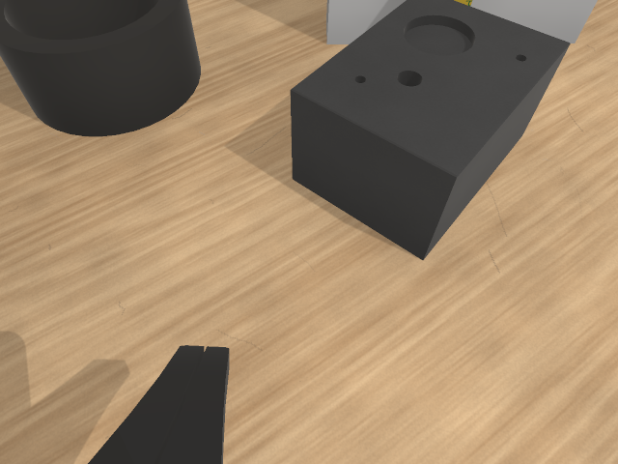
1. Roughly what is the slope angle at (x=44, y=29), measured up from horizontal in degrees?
90 deg.
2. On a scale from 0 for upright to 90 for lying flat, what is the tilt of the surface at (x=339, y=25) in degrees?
0 deg.
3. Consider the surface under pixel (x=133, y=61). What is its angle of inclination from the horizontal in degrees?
90 deg.
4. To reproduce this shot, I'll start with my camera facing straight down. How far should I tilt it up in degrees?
35 deg.
